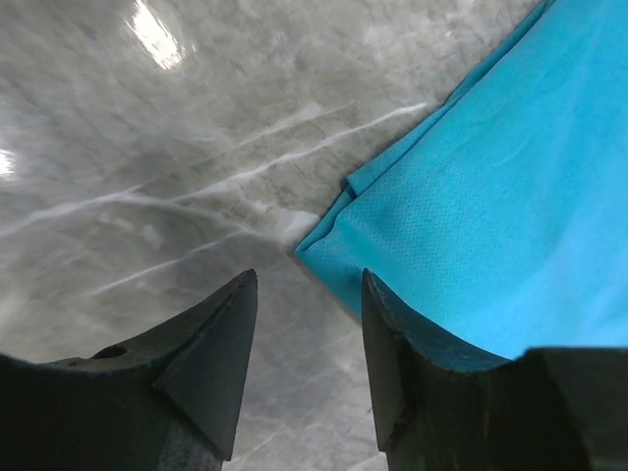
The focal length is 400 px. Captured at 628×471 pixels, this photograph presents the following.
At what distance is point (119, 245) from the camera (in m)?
0.14

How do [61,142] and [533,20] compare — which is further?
[533,20]

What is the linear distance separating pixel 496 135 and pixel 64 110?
15.0 centimetres

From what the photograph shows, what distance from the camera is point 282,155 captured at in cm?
15.2

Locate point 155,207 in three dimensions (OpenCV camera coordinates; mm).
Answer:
(-55, -10, 139)

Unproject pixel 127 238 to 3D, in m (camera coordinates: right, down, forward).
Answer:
(-0.064, 0.001, 0.139)

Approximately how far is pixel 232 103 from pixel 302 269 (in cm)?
7.2

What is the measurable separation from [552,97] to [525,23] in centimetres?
4.2

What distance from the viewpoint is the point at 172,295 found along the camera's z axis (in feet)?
0.49

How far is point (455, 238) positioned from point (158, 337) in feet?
0.39

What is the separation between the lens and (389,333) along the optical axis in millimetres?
88

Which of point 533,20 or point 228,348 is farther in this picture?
point 533,20

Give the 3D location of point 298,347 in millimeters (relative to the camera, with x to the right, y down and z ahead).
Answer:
(-7, 51, 181)

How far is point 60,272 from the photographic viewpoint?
0.13 m

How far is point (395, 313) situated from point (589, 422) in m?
0.07

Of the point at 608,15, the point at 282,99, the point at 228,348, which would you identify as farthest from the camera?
the point at 608,15

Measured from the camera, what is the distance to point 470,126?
0.15 meters

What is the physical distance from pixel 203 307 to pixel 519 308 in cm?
14.6

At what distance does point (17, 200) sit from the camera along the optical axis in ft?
0.40

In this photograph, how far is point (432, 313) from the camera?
167 millimetres

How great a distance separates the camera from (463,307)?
0.17 metres

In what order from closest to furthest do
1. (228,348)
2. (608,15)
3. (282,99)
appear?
(228,348)
(282,99)
(608,15)
